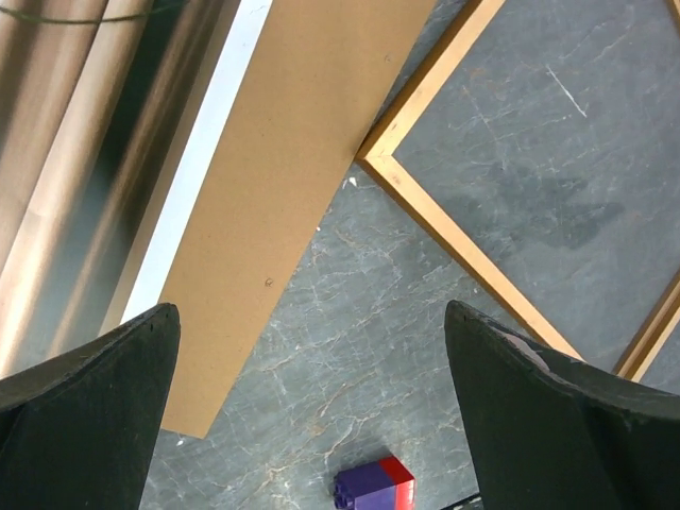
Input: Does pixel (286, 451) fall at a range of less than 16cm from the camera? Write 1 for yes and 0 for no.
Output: 0
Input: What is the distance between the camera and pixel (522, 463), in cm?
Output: Approximately 9.6cm.
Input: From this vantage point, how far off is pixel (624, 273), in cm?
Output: Approximately 50.2cm.
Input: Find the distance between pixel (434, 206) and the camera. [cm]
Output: Approximately 34.5cm.
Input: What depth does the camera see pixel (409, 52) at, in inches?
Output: Approximately 12.7in.
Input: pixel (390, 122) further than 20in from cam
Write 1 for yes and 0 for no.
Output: 0
